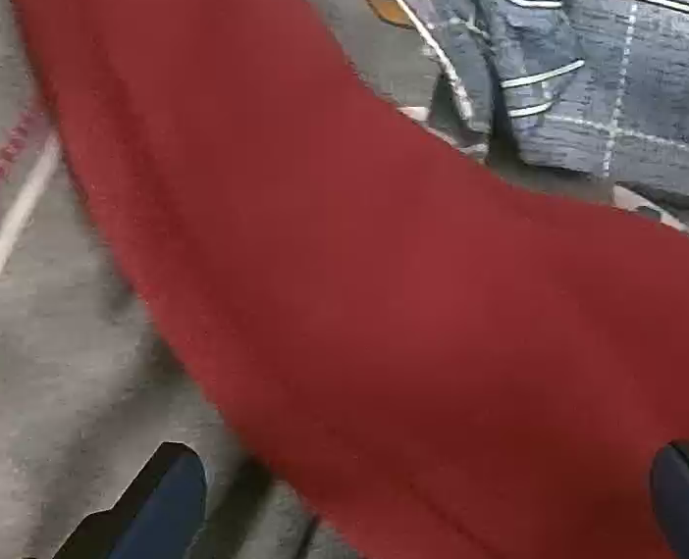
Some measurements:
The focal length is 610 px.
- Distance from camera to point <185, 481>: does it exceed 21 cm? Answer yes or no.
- no
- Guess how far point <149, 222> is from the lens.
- about 13.7 cm
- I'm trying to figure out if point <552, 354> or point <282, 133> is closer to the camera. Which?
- point <552, 354>
